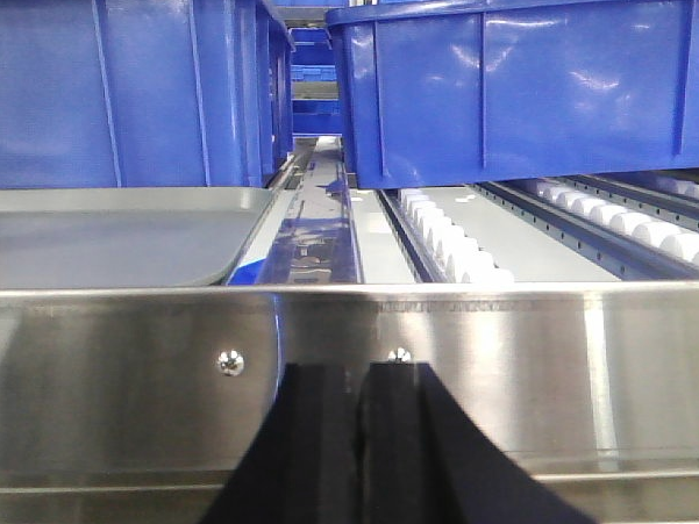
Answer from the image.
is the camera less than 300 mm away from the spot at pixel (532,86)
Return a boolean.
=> false
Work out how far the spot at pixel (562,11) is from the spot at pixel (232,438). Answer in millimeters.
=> 497
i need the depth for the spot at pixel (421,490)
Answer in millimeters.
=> 79
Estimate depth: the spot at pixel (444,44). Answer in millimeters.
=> 538
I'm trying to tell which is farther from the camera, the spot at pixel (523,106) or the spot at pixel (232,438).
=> spot at pixel (523,106)
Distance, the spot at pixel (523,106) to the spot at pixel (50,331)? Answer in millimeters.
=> 485
